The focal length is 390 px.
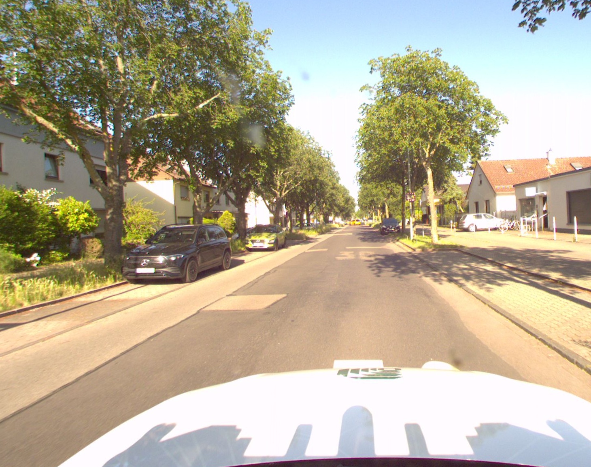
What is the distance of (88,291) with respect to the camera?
10913 millimetres

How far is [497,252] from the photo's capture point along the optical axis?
13670 millimetres

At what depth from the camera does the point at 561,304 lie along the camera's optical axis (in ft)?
19.3

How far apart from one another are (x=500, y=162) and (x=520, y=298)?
110ft

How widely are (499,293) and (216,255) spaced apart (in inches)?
373

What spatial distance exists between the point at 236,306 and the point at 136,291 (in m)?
4.53

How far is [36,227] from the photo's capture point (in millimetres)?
18472

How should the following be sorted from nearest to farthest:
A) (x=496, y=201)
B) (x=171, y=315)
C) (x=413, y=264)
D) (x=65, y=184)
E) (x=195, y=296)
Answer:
(x=171, y=315) < (x=195, y=296) < (x=413, y=264) < (x=65, y=184) < (x=496, y=201)

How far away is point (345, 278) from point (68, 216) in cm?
1548

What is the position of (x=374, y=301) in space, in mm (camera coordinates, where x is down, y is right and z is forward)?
(1235, 1500, 7116)

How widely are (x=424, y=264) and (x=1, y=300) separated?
10.8 metres

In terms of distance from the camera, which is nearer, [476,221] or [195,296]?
[195,296]

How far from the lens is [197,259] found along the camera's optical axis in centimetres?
1251

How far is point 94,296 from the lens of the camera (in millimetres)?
10531

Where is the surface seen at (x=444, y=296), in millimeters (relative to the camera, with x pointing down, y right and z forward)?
(1238, 3001, 7497)

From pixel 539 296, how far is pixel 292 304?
455 cm

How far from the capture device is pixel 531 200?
27.1 meters

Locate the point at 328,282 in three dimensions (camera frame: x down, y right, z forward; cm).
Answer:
(117, 87, 952)

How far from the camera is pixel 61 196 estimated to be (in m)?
24.0

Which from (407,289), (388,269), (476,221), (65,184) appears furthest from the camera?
(476,221)

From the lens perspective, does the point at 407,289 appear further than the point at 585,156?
No

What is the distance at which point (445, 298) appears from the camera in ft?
23.7

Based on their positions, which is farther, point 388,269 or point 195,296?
point 388,269
